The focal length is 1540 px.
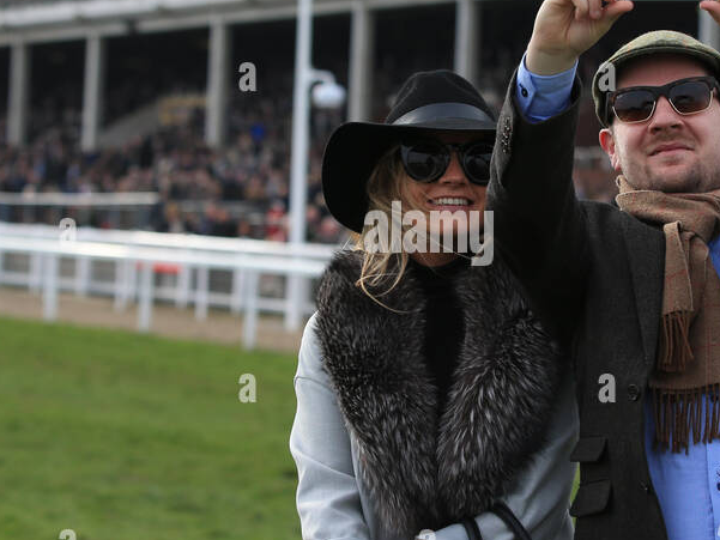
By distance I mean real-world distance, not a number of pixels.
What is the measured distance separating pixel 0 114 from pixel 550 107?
5006cm

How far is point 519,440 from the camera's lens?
2.85 m

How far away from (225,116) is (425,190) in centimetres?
3575

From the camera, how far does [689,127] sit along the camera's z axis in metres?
2.88

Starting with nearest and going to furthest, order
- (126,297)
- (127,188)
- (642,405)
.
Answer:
1. (642,405)
2. (126,297)
3. (127,188)

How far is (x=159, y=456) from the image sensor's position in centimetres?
1015

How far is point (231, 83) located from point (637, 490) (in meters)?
38.1

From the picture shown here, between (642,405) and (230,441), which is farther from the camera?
(230,441)

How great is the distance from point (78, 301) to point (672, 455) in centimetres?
1783

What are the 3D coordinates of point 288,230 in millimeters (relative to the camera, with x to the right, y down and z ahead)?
(-1102, -607, 23802)

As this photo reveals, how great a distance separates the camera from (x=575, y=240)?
9.21 ft

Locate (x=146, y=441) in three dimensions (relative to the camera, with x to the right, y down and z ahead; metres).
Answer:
(-1.46, 1.18, 10.66)

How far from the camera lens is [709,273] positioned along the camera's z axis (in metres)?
2.81

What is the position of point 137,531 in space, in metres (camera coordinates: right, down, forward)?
(-1.16, 1.36, 8.09)

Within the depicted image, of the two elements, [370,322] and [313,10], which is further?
[313,10]

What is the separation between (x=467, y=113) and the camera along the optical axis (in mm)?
3008

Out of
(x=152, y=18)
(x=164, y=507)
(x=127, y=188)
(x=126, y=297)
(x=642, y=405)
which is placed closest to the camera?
(x=642, y=405)

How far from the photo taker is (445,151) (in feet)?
9.86

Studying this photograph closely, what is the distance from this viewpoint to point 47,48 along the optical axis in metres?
50.5

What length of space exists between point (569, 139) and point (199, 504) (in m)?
6.43

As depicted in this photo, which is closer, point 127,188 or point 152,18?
point 127,188

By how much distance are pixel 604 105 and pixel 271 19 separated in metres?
36.2

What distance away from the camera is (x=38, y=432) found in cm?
1075
